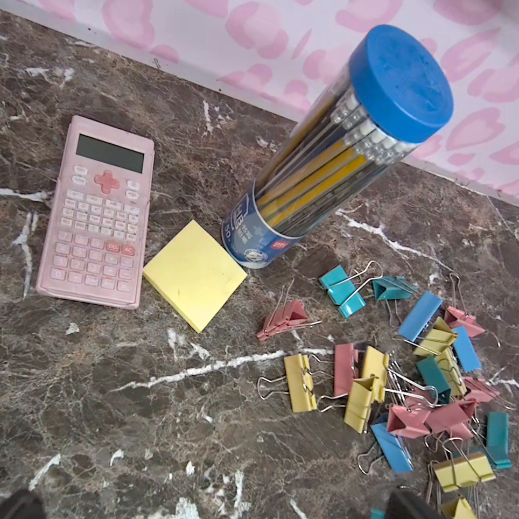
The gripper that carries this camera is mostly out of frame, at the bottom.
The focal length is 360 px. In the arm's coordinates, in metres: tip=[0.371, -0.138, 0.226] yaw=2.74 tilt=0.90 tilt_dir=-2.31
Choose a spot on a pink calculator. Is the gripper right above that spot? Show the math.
Pink calculator: pixel (101, 218)
Going straight down, the gripper lands at: (107, 473)
Error right in the image ≈ -0.027 m
Error up in the image ≈ 0.193 m
Image right, in the arm's axes = (cos(yaw), sin(yaw)) = (cos(2.74), sin(2.74)) = (-0.920, 0.391)
Image up, in the arm's axes = (-sin(yaw), cos(yaw)) = (-0.391, -0.920)
Move = error right * image right + error up * image up = -0.027 * (-0.920, 0.391) + 0.193 * (-0.391, -0.920) = (-0.051, -0.188) m
New position = tip + move = (0.371, -0.138) + (-0.051, -0.188) = (0.320, -0.326) m
Length of the move = sqrt((-0.051)^2 + (-0.188)^2) = 0.195 m
Lined up (within 0.02 m)? 0.195 >= 0.02, so no
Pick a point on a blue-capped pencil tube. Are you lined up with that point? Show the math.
Blue-capped pencil tube: pixel (341, 150)
Going straight down, the gripper lands at: (107, 473)
Error right in the image ≈ 0.106 m
Error up in the image ≈ 0.183 m
Image right, in the arm's axes = (cos(yaw), sin(yaw)) = (cos(2.74), sin(2.74)) = (-0.920, 0.391)
Image up, in the arm's axes = (-sin(yaw), cos(yaw)) = (-0.391, -0.920)
Move = error right * image right + error up * image up = 0.106 * (-0.920, 0.391) + 0.183 * (-0.391, -0.920) = (-0.169, -0.127) m
New position = tip + move = (0.371, -0.138) + (-0.169, -0.127) = (0.202, -0.265) m
Length of the move = sqrt((-0.169)^2 + (-0.127)^2) = 0.211 m
Lined up (within 0.02 m)? 0.211 >= 0.02, so no
